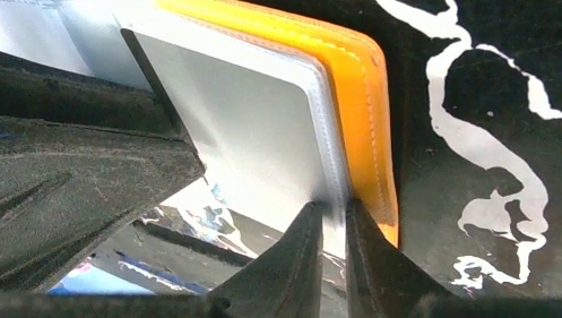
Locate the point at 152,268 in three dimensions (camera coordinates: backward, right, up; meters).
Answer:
(-0.389, -0.096, -0.083)

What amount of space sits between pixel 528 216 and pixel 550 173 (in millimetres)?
18

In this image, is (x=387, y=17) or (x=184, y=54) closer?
(x=387, y=17)

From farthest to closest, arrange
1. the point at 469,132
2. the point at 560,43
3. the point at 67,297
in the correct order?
the point at 469,132 > the point at 560,43 > the point at 67,297

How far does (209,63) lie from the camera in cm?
11.7

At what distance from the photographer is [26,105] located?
0.136 m

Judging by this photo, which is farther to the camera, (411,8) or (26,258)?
(26,258)

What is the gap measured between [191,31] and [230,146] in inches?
1.65

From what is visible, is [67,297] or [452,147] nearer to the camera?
[67,297]

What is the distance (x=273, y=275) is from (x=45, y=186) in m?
0.068

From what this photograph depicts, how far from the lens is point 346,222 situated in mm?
119

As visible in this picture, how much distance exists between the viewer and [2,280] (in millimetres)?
136

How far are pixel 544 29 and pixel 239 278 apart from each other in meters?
0.067

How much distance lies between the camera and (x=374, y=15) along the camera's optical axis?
92mm

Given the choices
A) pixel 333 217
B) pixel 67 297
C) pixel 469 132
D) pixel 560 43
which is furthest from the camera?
pixel 333 217

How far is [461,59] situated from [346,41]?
0.022m

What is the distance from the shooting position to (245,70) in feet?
0.365

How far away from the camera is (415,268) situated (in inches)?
3.46

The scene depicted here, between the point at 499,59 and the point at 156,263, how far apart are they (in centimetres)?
32.3

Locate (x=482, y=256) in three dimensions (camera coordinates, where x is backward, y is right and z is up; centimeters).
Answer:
(-13.8, 5.9, -2.9)

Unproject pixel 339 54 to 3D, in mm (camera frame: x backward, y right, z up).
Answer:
(-94, 12, 20)

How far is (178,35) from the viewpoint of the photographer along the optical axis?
0.382 feet

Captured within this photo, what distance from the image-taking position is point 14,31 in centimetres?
15.8
